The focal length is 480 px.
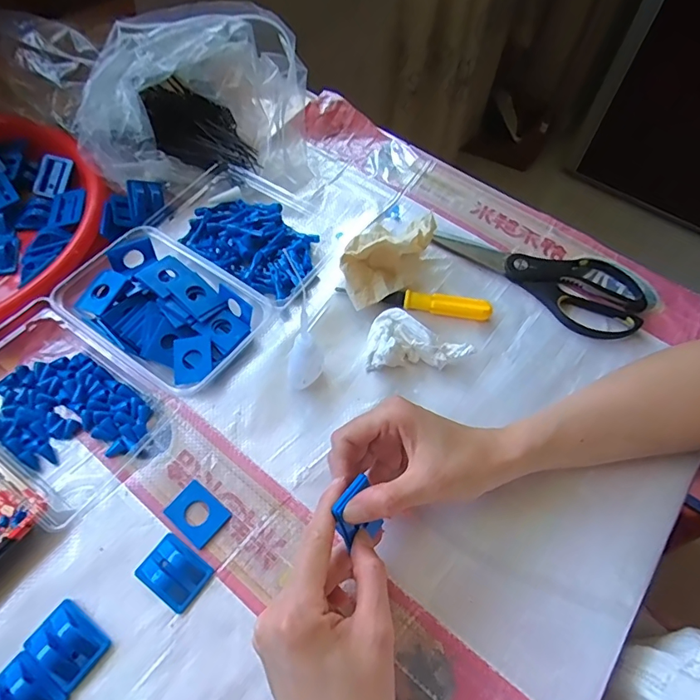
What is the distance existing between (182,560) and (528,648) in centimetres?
24.2

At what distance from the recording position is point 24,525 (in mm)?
328

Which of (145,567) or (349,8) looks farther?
(349,8)

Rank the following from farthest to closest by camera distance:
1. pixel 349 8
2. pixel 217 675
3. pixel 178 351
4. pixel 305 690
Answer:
pixel 349 8 → pixel 178 351 → pixel 217 675 → pixel 305 690

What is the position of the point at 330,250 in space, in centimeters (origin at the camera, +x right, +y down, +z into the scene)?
(-2.1, -10.4, 49.7)

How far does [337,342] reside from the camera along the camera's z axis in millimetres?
433

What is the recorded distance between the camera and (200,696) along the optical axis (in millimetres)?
299

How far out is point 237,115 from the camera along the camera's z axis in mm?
556

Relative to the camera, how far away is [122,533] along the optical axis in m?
0.346

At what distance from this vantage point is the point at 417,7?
48.59 inches

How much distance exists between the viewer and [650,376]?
14.73 inches

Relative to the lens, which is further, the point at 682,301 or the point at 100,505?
the point at 682,301

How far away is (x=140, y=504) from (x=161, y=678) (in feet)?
0.374

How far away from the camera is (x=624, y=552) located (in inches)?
13.94

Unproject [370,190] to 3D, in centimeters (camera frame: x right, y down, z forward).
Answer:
(2.4, -18.2, 54.3)

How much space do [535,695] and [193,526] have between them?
253 millimetres

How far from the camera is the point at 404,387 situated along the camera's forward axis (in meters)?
0.413

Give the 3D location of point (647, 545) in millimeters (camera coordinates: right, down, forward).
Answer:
(224, 147, 357)

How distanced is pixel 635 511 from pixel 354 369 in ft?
0.812

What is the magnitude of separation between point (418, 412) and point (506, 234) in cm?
27.7

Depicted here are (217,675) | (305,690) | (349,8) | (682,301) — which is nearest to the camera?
(305,690)

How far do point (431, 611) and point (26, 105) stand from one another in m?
0.626
